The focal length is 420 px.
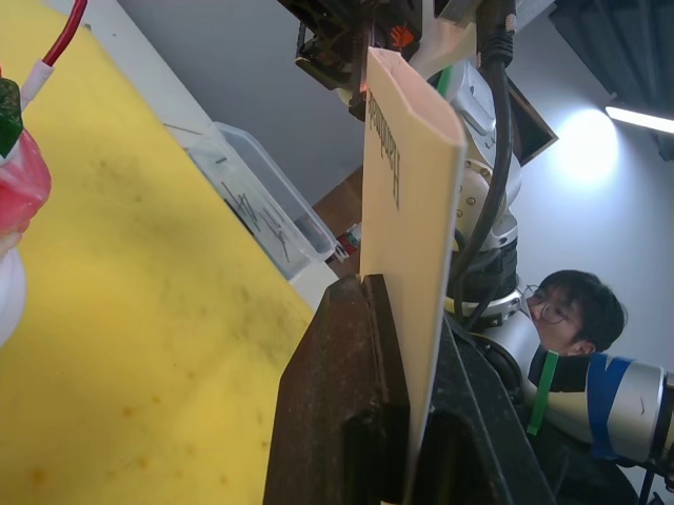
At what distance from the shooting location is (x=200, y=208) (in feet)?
1.284

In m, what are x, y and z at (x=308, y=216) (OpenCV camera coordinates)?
(-0.040, -0.052, 0.559)

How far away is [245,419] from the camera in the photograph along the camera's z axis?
0.817 ft

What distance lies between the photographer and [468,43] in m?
0.188

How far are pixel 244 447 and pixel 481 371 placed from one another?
20.1 centimetres

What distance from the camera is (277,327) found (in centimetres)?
36.2

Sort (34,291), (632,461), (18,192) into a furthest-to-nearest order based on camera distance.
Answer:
(632,461)
(34,291)
(18,192)

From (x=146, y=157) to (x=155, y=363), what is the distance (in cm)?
22.5

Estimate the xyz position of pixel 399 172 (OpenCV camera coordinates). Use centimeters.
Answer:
(1.0, -1.3, 6.7)

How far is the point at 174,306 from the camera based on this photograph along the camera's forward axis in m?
0.264

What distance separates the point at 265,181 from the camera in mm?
532

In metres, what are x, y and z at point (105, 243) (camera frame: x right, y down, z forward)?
(-0.141, -0.007, 0.249)

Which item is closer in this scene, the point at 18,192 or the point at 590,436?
the point at 18,192

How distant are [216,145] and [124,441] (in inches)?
13.64

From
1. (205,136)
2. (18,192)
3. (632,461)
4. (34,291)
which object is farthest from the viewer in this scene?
(205,136)

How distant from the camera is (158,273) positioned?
273mm

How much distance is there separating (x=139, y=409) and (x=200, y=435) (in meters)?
0.036

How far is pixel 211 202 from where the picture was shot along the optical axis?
416 millimetres

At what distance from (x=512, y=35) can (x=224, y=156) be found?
14.20 inches

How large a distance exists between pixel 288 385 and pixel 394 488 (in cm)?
2.2

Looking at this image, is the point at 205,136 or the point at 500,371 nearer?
the point at 500,371

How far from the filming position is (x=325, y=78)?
224mm
